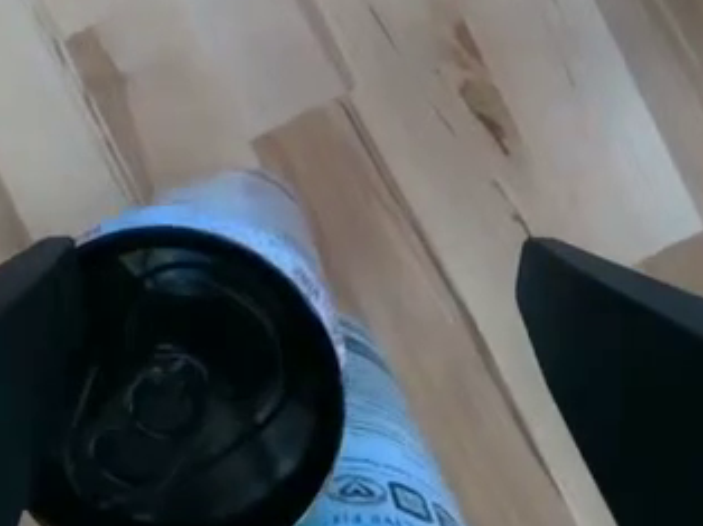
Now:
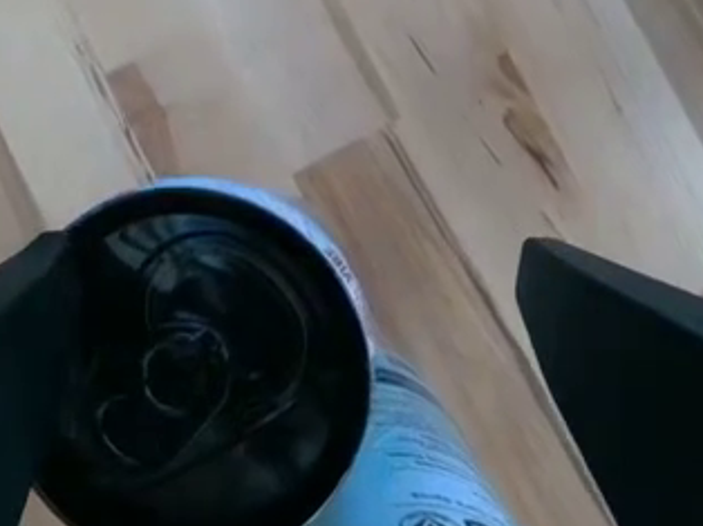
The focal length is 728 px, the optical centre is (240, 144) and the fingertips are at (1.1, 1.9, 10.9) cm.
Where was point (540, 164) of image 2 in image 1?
[493, 133]
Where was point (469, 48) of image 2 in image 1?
[426, 17]
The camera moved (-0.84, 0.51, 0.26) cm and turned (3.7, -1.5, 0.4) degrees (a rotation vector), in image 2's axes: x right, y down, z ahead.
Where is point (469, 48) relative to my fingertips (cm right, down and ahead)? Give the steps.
Match in image 1: (426, 17)
Lens distortion: small
Corrected for the turn = (426, 17) rotated by (-3.7, 1.5, -0.4) degrees = (444, 63)
Disparity in x = 444 − 469 = -25 px
Pixels from centre = 444 − 240 = 204 px
Depth = (focal length × move right − pixels from centre × move ahead) ÷ disparity = (728 × (-0.84) − 204 × 0.26) ÷ (-25) = (-611.52 − 53.04) ÷ (-25) = -664.56 ÷ (-25) = 26.6 cm
Right of the camera = (x − centre x) × depth ÷ focal length = (469 − 240) × 26.6 ÷ 728 = 8.4 cm
Down from the camera = (y − centre y) × depth ÷ focal length = (48 − 144) × 26.6 ÷ 728 = -3.5 cm
Offset = (right, down, depth) − fingertips = (8.4, -3.5, 26.6) − (1.1, 1.9, 10.9) = (7.3, -5.4, 15.7) cm
Would closing now pinch that exact spot? no
